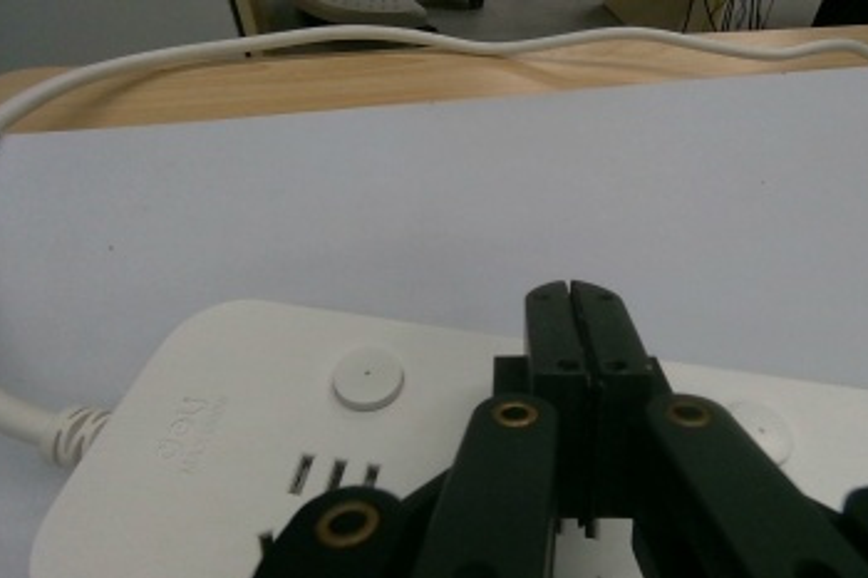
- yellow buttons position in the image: No yellow buttons visible.
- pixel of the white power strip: x=239, y=422
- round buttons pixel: x=365, y=378
